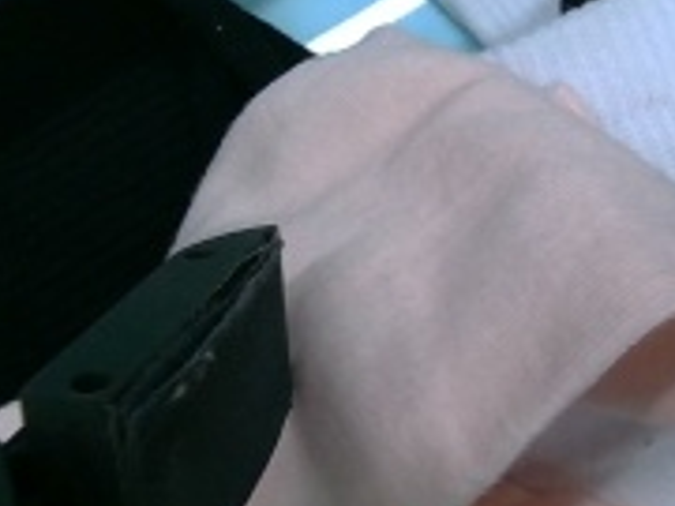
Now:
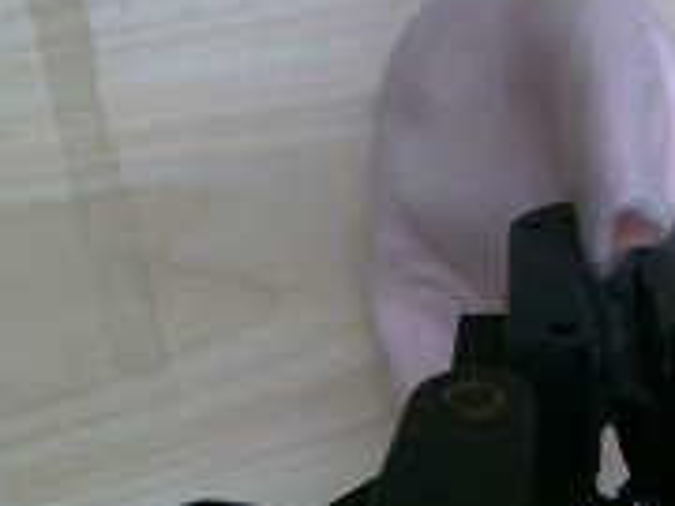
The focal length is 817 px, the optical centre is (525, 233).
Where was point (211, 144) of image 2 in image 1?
out of view
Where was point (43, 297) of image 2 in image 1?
out of view
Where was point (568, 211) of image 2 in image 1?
moved
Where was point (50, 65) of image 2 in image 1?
out of view
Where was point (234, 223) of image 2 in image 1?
out of view
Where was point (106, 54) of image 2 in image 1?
out of view
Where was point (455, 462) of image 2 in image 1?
on the gripper
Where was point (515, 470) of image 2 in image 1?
on the gripper
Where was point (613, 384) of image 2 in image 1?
on the gripper
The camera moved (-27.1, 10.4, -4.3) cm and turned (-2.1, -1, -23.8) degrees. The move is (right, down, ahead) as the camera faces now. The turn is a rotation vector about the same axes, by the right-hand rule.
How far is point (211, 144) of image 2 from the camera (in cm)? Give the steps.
Same point in image 1: out of view, so can't triangulate
Estimated depth ≈ 15.8 cm
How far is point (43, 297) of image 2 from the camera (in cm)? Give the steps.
Same point in image 1: out of view, so can't triangulate
Estimated depth ≈ 15.2 cm
